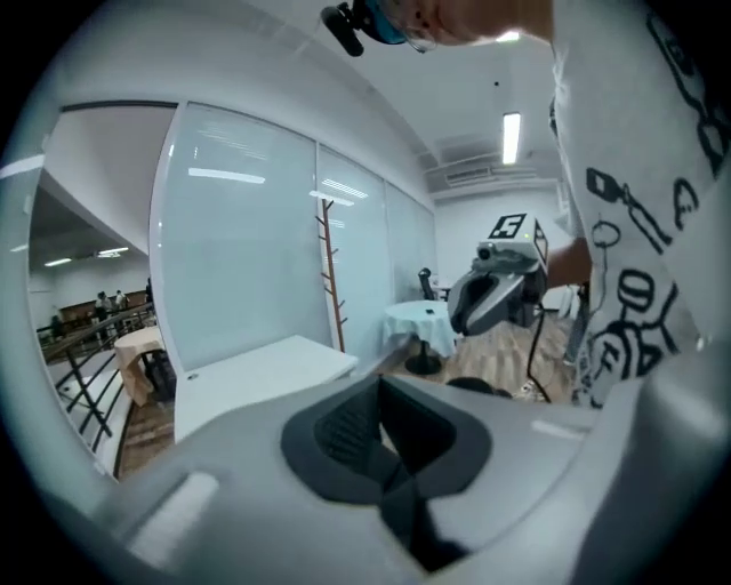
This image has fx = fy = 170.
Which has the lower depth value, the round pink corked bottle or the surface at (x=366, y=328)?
no round pink corked bottle visible

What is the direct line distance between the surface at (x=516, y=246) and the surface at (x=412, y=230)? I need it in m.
2.82

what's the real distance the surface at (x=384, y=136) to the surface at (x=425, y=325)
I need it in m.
2.65

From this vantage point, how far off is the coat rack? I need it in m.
1.17

